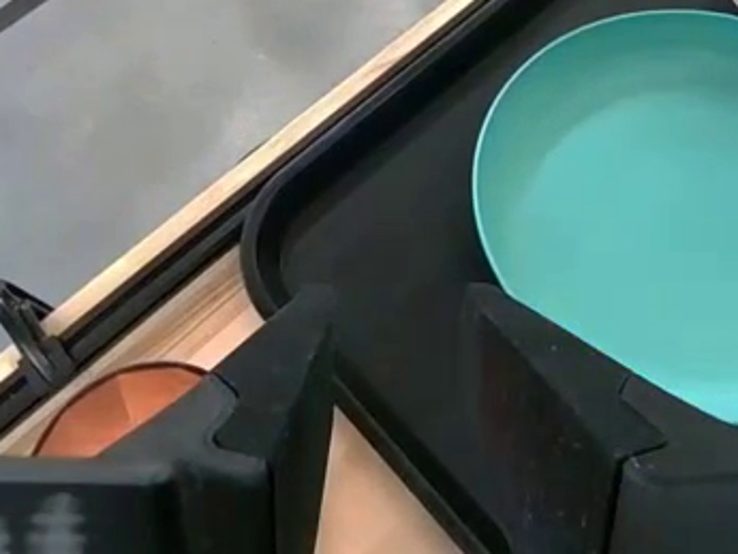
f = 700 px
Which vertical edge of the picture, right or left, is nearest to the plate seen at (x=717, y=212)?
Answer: right
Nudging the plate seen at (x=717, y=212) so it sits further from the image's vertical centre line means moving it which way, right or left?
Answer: right
